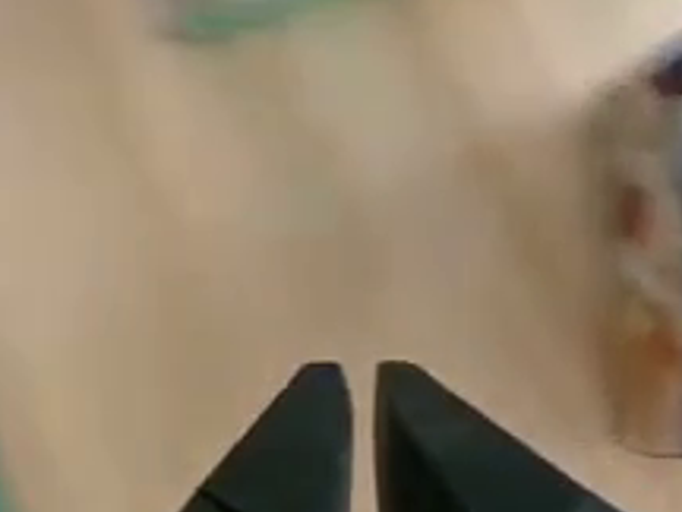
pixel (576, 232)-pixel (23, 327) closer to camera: pixel (23, 327)
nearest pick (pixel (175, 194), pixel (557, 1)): pixel (175, 194)
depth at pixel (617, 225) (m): 0.209
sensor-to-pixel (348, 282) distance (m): 0.192
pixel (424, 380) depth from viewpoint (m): 0.102
